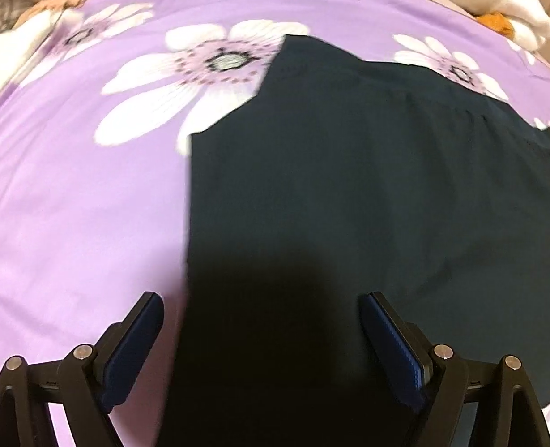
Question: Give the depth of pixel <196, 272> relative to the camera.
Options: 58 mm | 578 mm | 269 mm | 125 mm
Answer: 125 mm

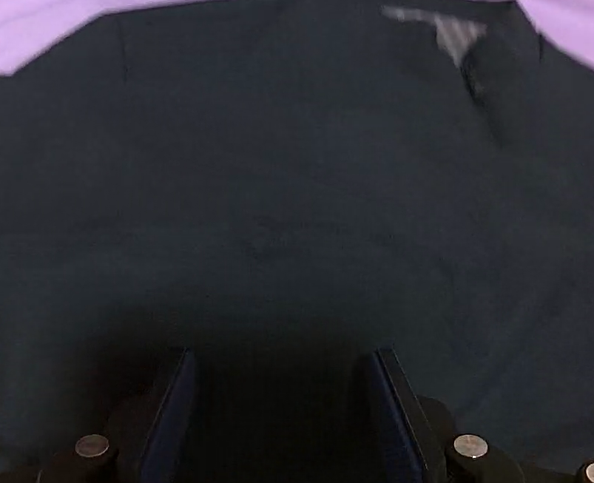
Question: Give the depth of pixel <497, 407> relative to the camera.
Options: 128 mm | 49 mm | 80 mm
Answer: 128 mm

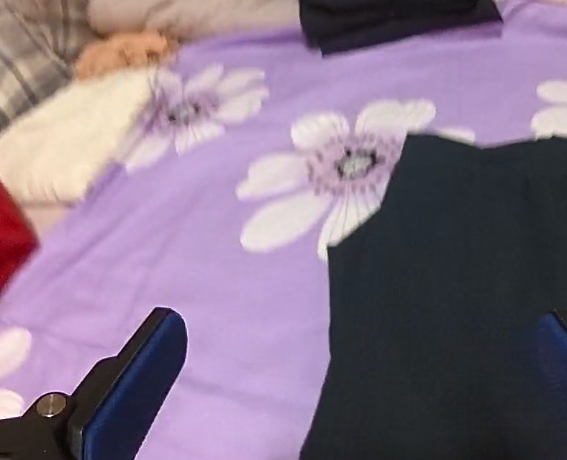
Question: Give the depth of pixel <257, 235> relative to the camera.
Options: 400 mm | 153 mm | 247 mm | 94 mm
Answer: 400 mm

